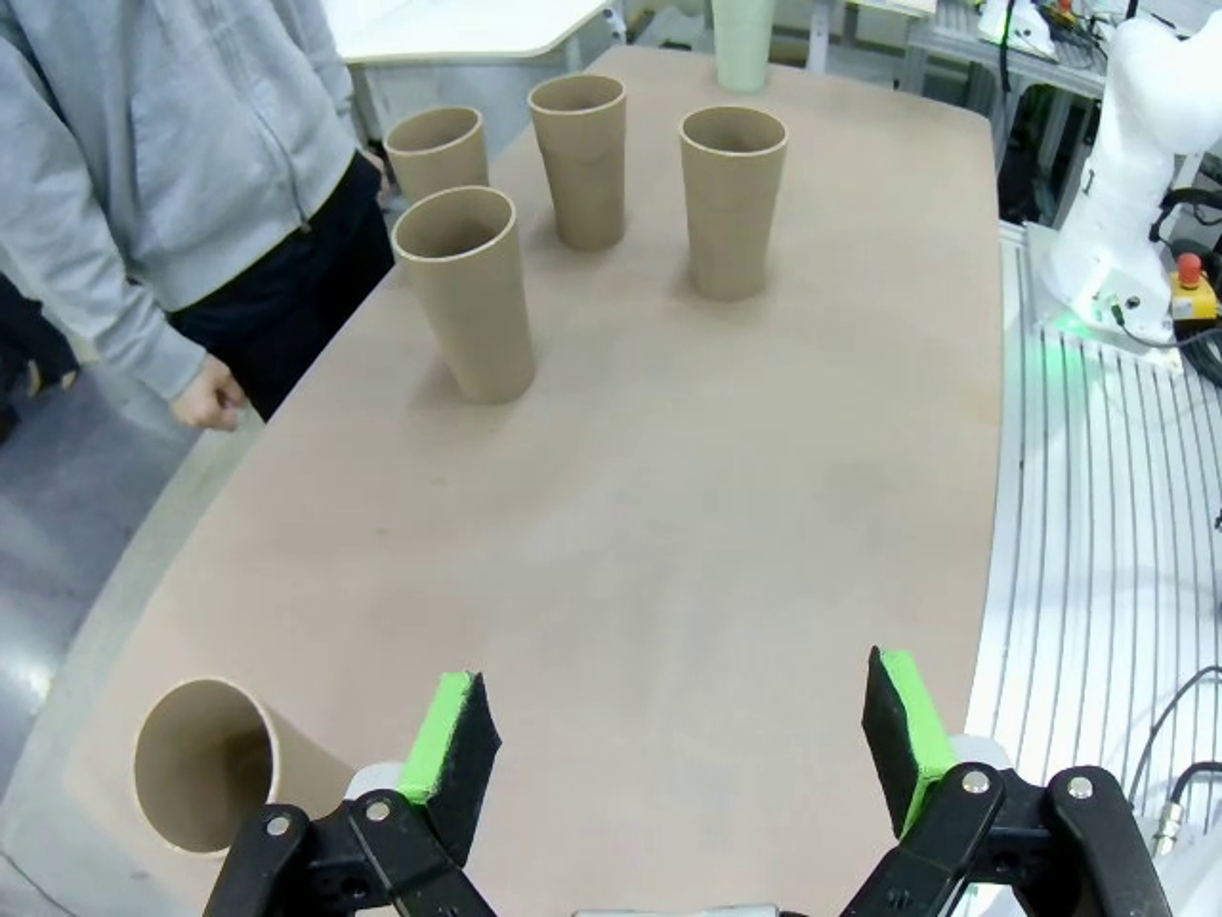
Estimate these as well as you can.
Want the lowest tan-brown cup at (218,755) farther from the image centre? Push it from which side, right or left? right
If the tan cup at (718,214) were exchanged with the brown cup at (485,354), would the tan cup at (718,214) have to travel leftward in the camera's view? yes
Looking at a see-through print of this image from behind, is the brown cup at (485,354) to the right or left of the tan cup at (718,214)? right
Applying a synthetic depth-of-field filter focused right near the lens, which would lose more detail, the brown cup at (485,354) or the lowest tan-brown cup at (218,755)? the brown cup
